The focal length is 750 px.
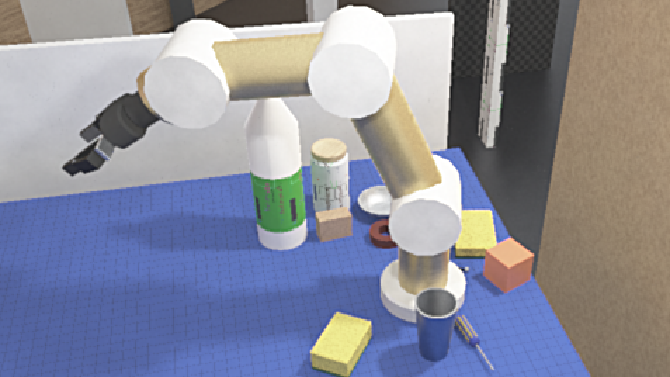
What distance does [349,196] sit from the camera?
145.2cm

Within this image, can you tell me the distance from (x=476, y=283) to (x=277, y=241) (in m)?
0.365

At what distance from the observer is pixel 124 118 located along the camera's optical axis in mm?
1100

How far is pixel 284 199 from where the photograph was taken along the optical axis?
131.8cm

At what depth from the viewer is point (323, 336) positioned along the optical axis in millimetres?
1143

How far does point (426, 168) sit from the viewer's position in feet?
3.565

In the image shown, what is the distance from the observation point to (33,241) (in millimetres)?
1433

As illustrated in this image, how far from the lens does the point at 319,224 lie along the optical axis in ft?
4.496

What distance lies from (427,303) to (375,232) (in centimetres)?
26.9

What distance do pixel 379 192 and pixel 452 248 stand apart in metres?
0.205

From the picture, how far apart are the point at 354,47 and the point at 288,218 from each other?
1.516ft

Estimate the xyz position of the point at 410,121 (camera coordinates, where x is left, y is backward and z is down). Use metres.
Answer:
(-0.107, -1.059, -0.094)

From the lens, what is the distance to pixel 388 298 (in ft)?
3.993

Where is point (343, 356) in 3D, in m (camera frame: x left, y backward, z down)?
(-0.012, -1.108, 0.249)

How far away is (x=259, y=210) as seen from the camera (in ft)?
4.421

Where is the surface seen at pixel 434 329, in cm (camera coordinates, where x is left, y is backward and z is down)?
(-14.7, -109.0, 20.8)
